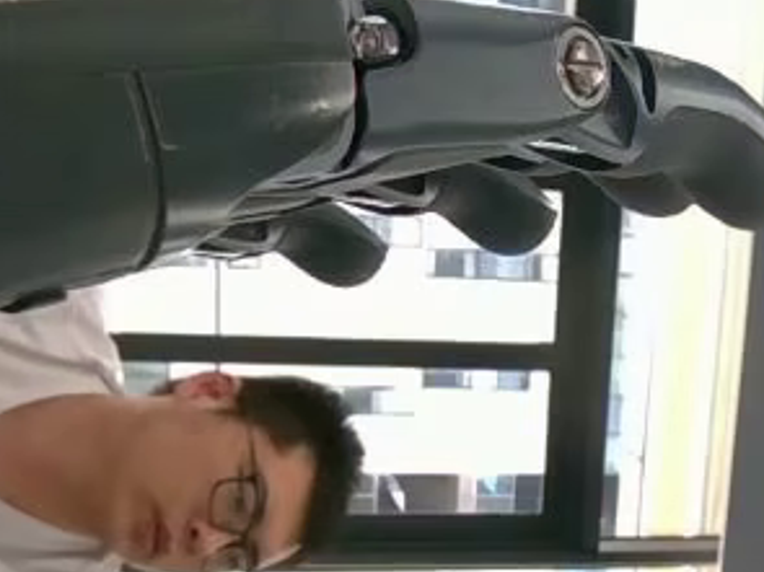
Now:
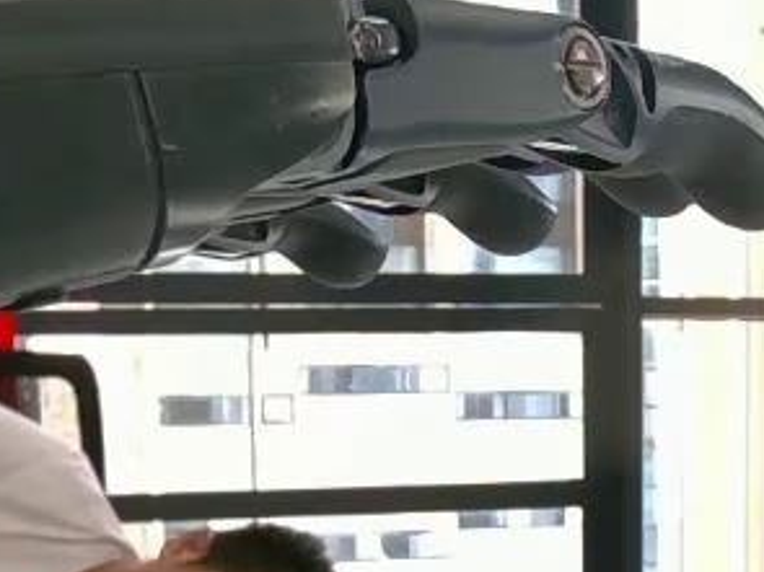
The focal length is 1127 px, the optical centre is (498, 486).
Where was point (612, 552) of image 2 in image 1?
[577, 420]
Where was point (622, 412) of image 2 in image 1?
[597, 281]
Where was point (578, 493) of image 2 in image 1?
[546, 358]
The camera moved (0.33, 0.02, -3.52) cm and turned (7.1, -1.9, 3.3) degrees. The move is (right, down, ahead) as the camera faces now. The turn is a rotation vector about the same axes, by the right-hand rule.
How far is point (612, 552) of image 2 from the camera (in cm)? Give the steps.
Same point in image 1: (577, 420)
Lens distortion: small
Corrected for the turn = (577, 420) rotated by (-7.1, 1.9, -3.3) degrees = (615, 554)
Shift in x = 615 - 612 = 3 px, too small to triangulate
Depth: about 319.8 cm
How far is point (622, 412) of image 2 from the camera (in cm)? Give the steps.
Same point in image 1: (597, 281)
Lens distortion: small
Corrected for the turn = (597, 281) rotated by (-7.1, 1.9, -3.3) degrees = (625, 416)
Shift in y = 416 - 412 = 4 px, too small to triangulate
Depth: about 311.9 cm
